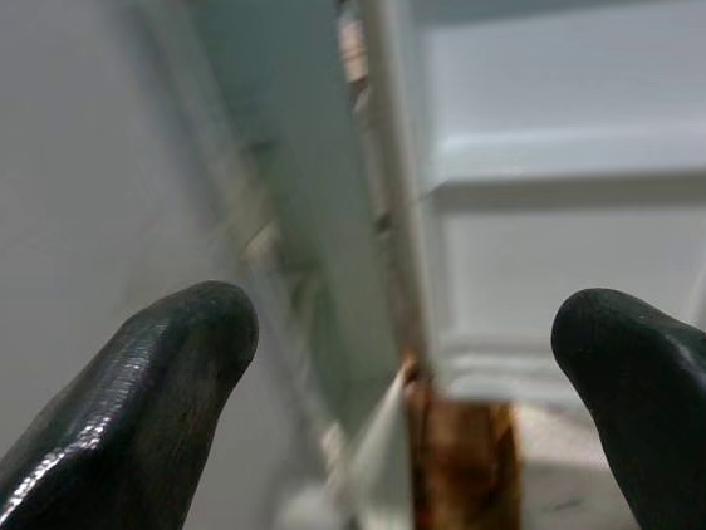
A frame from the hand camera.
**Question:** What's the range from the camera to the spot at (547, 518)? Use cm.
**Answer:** Approximately 84.4 centimetres

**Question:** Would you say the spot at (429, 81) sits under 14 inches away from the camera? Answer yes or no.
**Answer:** No

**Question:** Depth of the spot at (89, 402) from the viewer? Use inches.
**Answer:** Approximately 2.5 inches

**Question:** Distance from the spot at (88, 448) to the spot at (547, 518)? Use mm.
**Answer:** Approximately 955 millimetres

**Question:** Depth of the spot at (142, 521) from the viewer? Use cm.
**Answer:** Approximately 6.6 centimetres

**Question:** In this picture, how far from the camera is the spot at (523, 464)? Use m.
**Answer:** Approximately 0.900 metres

